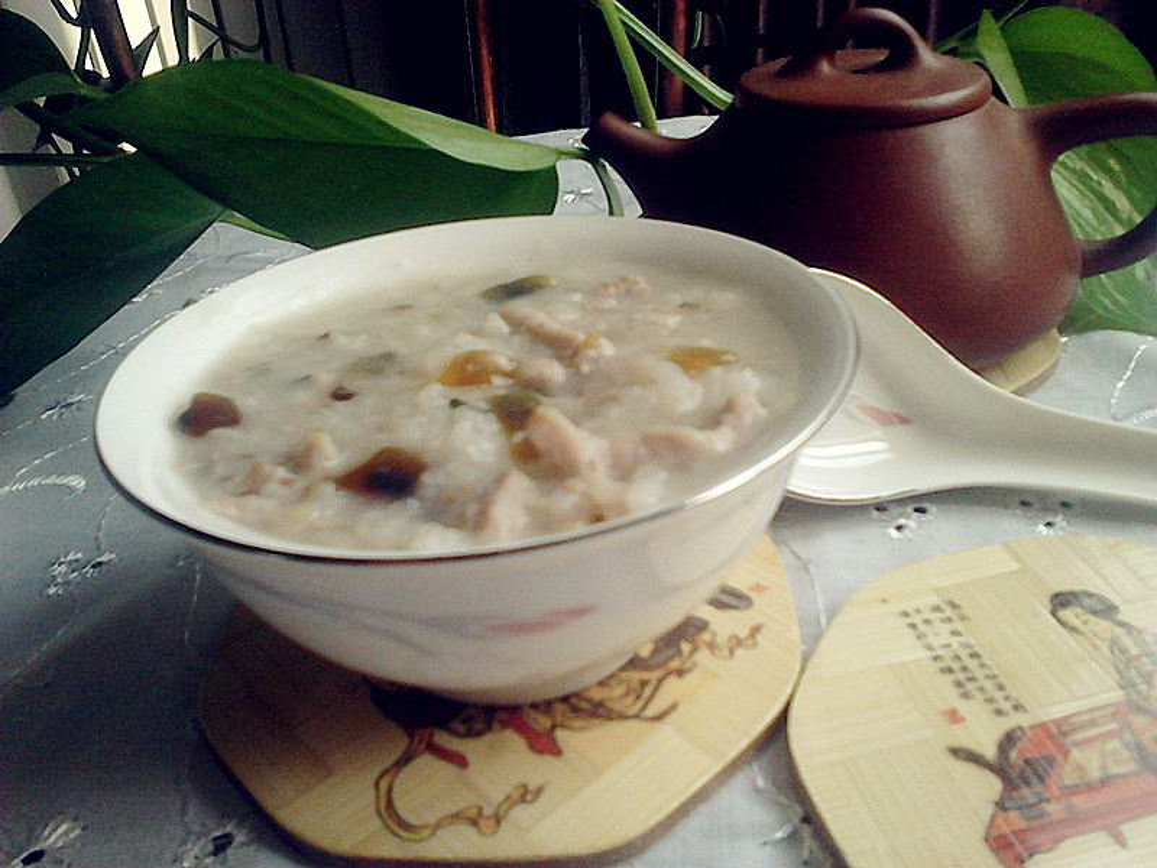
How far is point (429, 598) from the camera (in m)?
0.207
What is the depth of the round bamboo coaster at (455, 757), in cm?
22.7
